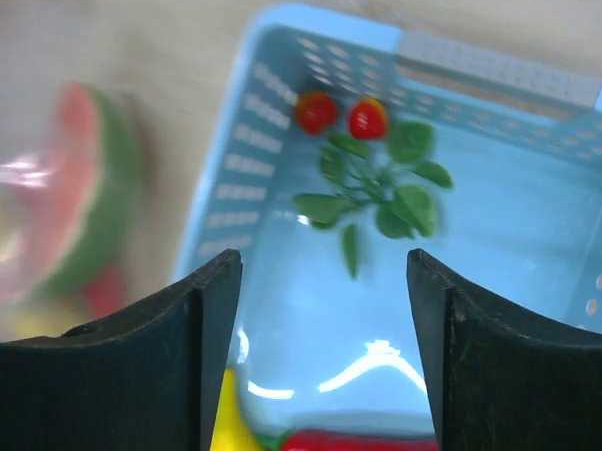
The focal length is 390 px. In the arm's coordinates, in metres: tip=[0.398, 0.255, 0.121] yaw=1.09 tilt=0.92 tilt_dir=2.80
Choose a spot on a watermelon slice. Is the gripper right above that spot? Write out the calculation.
Watermelon slice: at (90, 195)
Spot straight below the gripper: (353, 243)
Offset right in the image ≈ -0.137 m
Offset up in the image ≈ 0.029 m
Image right, in the arm's axes = (cos(yaw), sin(yaw)) = (cos(1.09), sin(1.09)) = (0.462, 0.887)
Image up, in the arm's axes = (-sin(yaw), cos(yaw)) = (-0.887, 0.462)
Move = offset right × image right + offset up × image up = -0.137 × (0.462, 0.887) + 0.029 × (-0.887, 0.462) = (-0.089, -0.108) m
Target = tip + move = (0.398, 0.255) + (-0.089, -0.108) = (0.309, 0.147) m
Length of the move = √((-0.089)² + (-0.108)²) = 0.140 m
Lined up (within 0.02 m)? 0.140 ≥ 0.02, so no
